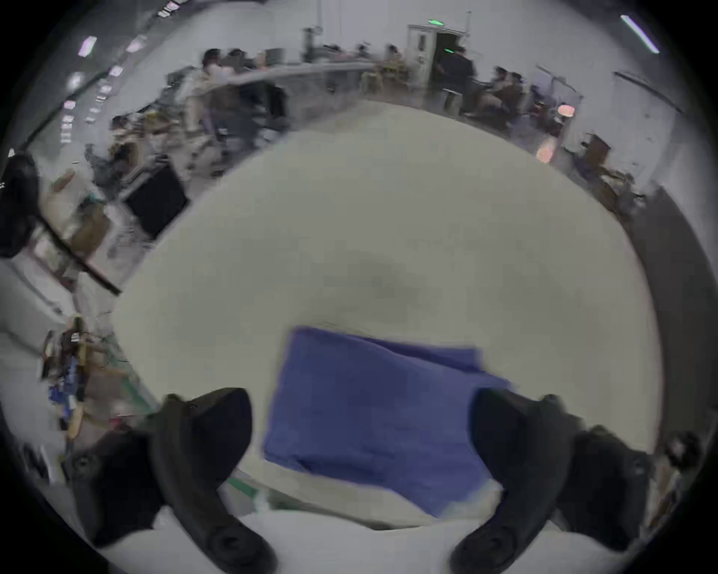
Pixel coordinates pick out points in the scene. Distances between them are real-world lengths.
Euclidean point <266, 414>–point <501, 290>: 411 millimeters
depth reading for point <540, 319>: 296 millimeters
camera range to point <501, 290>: 321 millimeters
